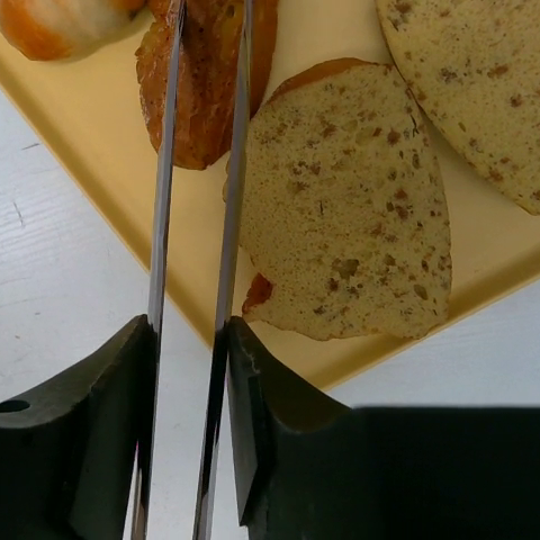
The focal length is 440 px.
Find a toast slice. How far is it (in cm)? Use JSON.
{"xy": [347, 235], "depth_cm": 18.1}
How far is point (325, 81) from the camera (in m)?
0.166
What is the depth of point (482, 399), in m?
0.213
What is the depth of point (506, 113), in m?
0.154
